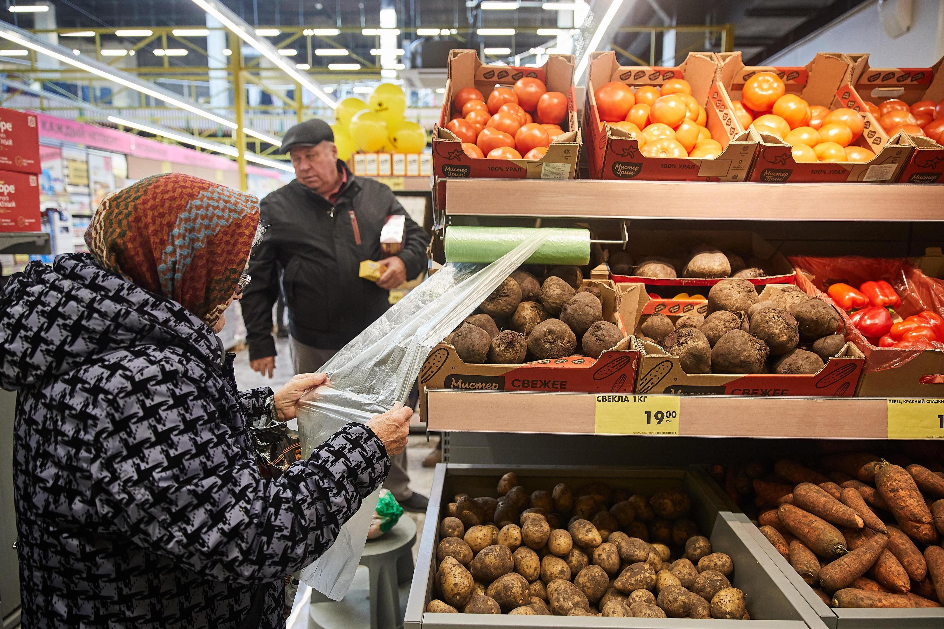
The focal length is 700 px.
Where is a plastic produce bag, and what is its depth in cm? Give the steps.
Pixel: (391, 382)
Edge pixels: (297, 577), (535, 229)
Size in pixels = √((535 − 297)² + (577 − 229)²) = 422 px
True size ≈ 76.3 cm
Distance = focal length × true size ÷ size in pixels = 700 × 76.3 ÷ 422 = 126.6 cm
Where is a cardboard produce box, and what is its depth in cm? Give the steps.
Pixel: (544, 371)
Edge pixels: (419, 391), (630, 344)
Size in pixels = √((630 − 419)² + (391 − 344)²) = 216 px
True size ≈ 36.5 cm
Distance = focal length × true size ÷ size in pixels = 700 × 36.5 ÷ 216 = 118.3 cm
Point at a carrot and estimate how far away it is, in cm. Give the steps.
Pixel: (813, 531)
Edge pixels: (778, 507), (845, 553)
Size in pixels = √((845 − 778)² + (553 − 507)²) = 81 px
True size ≈ 14.7 cm
Distance = focal length × true size ÷ size in pixels = 700 × 14.7 ÷ 81 = 127.0 cm
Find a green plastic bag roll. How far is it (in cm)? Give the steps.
Pixel: (512, 238)
Edge pixels: (445, 242), (588, 246)
Size in pixels = √((588 − 445)² + (246 − 242)²) = 143 px
True size ≈ 27.9 cm
Distance = focal length × true size ÷ size in pixels = 700 × 27.9 ÷ 143 = 136.6 cm
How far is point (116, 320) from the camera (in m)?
0.894
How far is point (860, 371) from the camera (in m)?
1.180
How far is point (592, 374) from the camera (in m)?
1.167
